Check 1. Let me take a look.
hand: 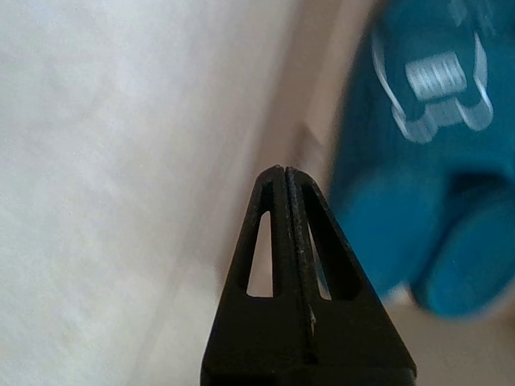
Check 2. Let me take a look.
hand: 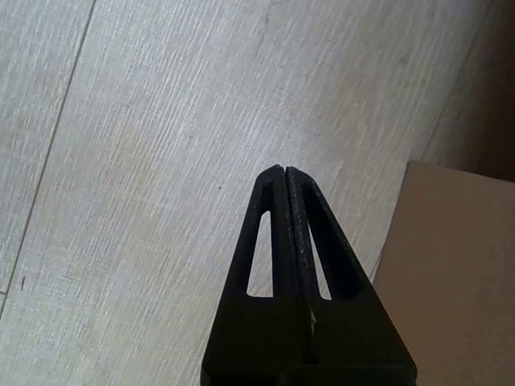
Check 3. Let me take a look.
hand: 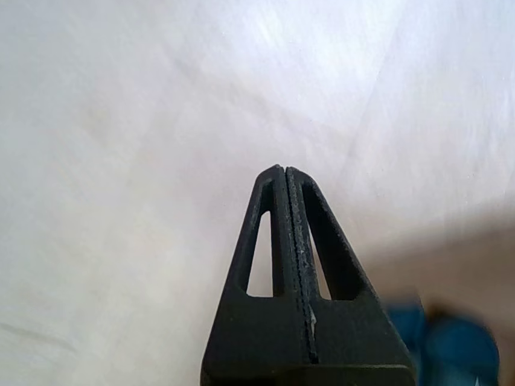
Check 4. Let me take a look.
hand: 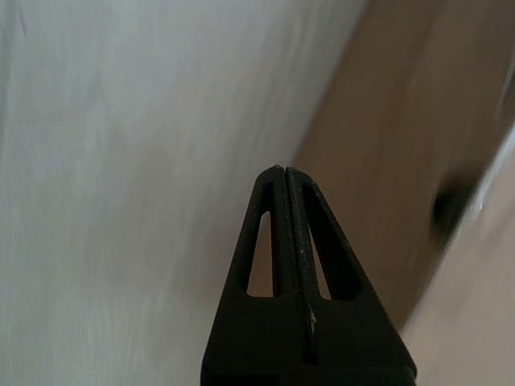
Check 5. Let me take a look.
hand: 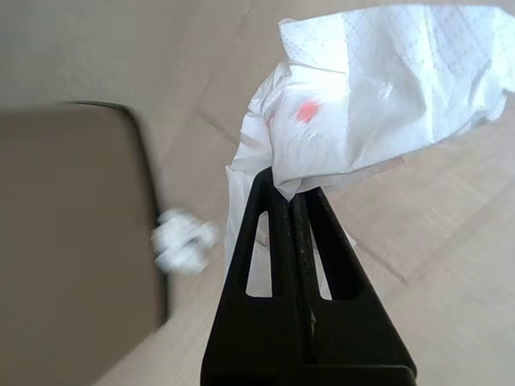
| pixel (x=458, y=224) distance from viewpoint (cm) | 24.4 |
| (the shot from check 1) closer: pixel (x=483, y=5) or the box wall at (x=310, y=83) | pixel (x=483, y=5) |
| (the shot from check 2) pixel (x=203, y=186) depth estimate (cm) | 22.7 |
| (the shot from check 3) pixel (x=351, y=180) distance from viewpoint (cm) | 44.1 |
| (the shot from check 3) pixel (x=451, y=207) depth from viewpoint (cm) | 47.3 |
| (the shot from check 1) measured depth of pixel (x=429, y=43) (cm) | 25.0 |
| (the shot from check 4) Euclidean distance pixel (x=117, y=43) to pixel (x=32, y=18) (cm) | 4.4 |
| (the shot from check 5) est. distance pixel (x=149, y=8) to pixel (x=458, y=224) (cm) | 28.5 |
